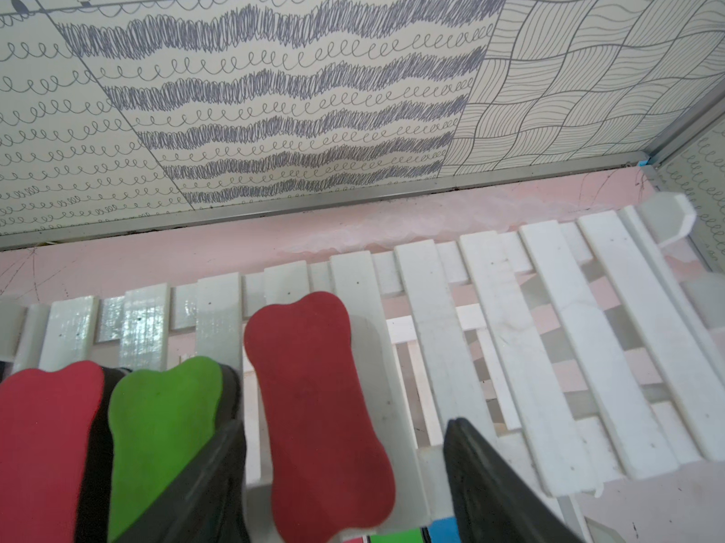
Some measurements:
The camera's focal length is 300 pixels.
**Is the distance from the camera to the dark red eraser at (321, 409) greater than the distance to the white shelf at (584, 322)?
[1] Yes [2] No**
[2]

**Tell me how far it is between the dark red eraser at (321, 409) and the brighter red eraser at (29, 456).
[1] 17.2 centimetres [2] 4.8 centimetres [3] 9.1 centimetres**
[3]

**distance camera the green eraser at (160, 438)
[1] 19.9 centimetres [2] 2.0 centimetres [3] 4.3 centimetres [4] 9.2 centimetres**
[4]

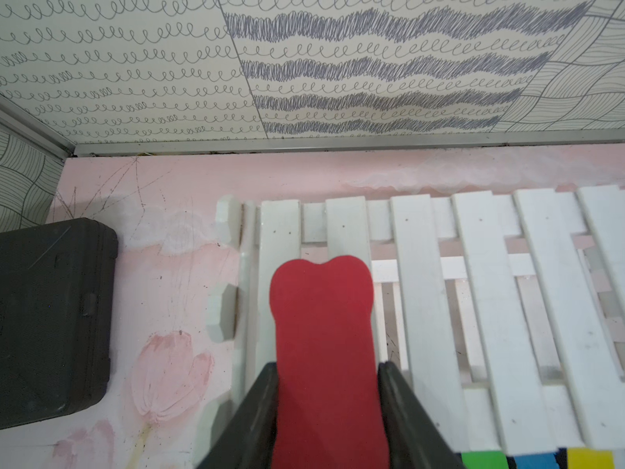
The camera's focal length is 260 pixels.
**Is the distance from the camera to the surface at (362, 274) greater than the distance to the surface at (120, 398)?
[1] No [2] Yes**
[1]

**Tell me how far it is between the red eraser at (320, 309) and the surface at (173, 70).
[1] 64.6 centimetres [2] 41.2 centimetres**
[2]

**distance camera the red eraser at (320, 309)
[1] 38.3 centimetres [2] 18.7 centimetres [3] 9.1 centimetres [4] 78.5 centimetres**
[3]

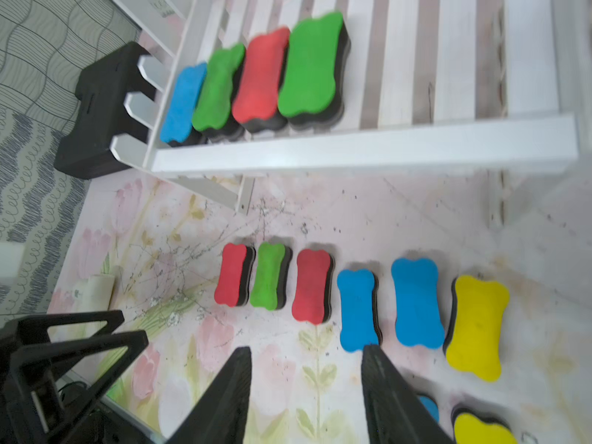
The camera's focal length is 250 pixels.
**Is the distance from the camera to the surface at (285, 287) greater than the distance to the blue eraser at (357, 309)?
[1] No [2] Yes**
[2]

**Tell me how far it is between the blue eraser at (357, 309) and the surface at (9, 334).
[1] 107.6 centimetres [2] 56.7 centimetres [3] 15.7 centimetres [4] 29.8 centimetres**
[4]

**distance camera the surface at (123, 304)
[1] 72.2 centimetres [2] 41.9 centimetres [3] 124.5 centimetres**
[2]

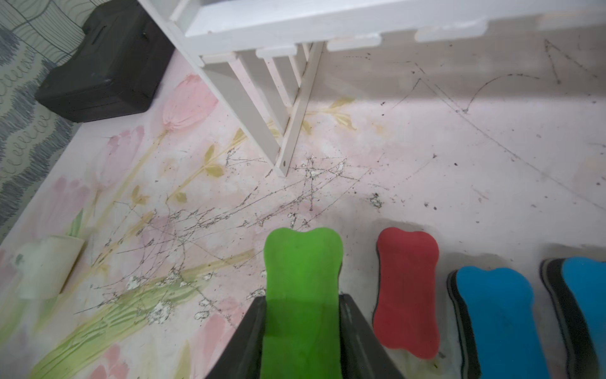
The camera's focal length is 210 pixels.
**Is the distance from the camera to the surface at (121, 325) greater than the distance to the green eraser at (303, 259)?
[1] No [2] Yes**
[2]

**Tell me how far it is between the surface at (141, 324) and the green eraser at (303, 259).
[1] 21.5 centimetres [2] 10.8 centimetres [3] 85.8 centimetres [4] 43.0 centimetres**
[1]

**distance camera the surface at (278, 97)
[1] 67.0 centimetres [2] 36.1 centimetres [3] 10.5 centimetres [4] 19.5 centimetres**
[4]

